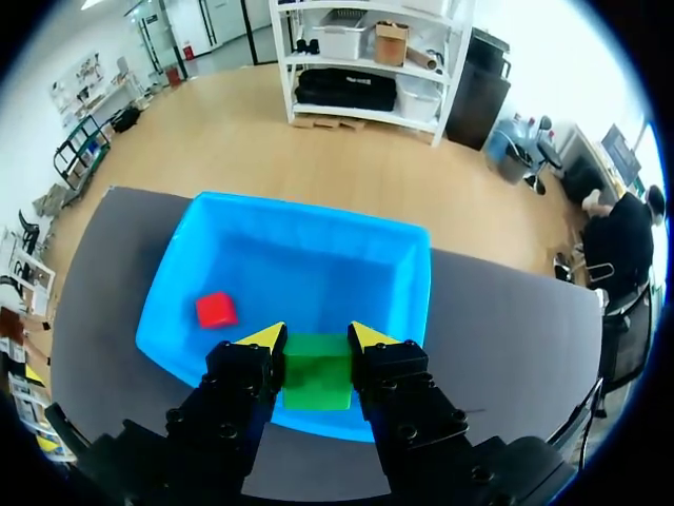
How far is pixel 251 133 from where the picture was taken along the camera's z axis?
1.489 metres

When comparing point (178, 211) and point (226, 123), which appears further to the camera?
point (226, 123)

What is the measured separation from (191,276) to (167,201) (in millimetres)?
199

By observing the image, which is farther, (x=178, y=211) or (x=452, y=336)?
(x=178, y=211)

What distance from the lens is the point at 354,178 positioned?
3.993 ft

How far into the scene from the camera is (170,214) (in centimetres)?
29.5

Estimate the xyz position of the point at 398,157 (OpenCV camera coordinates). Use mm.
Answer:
(467, -563, 1294)

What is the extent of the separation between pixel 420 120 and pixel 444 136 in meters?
0.325

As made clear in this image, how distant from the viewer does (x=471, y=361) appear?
0.178m

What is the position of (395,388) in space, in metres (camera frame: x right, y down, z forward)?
(0.024, 0.050, 0.063)

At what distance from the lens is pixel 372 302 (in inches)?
8.53

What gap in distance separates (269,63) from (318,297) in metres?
3.362

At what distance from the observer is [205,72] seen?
2.349m

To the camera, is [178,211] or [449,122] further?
[449,122]

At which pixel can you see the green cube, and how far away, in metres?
[318,375], 0.090 metres

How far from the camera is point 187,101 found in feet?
6.475

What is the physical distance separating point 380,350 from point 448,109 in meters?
1.570

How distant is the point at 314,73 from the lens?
130.0 cm
